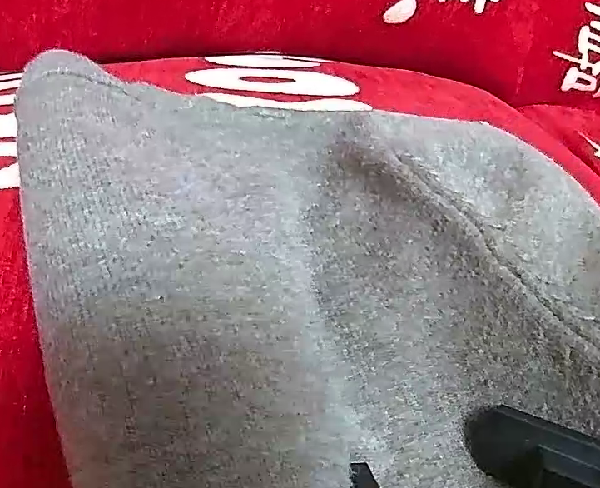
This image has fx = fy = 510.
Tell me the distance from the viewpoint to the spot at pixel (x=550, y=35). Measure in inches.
21.7 inches
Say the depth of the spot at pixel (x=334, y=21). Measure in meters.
0.453 meters
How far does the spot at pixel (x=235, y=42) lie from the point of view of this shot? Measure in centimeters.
44.3 centimeters
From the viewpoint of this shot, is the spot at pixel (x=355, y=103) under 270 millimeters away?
Nope
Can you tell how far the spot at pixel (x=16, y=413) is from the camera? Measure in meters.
0.142 meters
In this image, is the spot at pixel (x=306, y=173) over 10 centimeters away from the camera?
Yep
